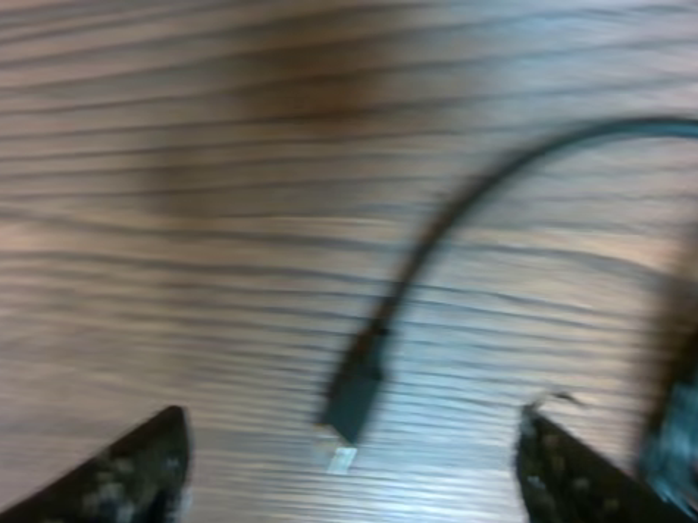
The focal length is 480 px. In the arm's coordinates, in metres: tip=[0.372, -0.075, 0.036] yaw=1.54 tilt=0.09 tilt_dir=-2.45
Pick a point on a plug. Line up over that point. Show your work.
Plug: pixel (359, 381)
Going straight down, the gripper lands at: (365, 326)
Error right in the image ≈ -0.001 m
Error up in the image ≈ -0.018 m
Image right, in the arm's axes = (cos(yaw), sin(yaw)) = (cos(1.54), sin(1.54)) = (0.031, 1.000)
Image up, in the arm's axes = (-sin(yaw), cos(yaw)) = (-1.000, 0.031)
Move = error right · image right + error up · image up = -0.001 · (0.031, 1.000) + (-0.018) · (-1.000, 0.031) = (0.018, -0.002) m
Goal = tip + move = (0.372, -0.075) + (0.018, -0.002) = (0.390, -0.077) m
Length of the move = √(0.018² + (-0.002)²) = 0.018 m
Lined up before the move (within 0.02 m)? 0.018 < 0.02, so yes
